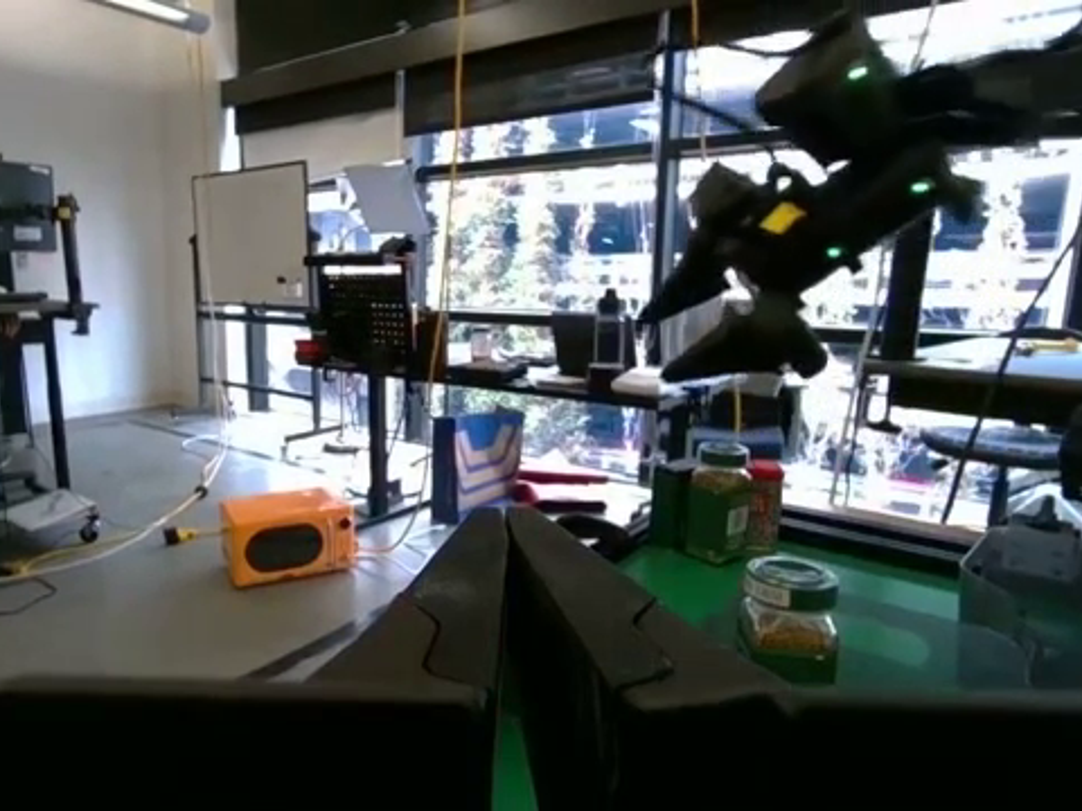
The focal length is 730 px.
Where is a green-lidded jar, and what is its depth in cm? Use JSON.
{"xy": [717, 494], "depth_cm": 68.0}
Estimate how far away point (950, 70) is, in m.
0.427
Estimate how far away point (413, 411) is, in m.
3.621
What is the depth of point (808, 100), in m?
0.426
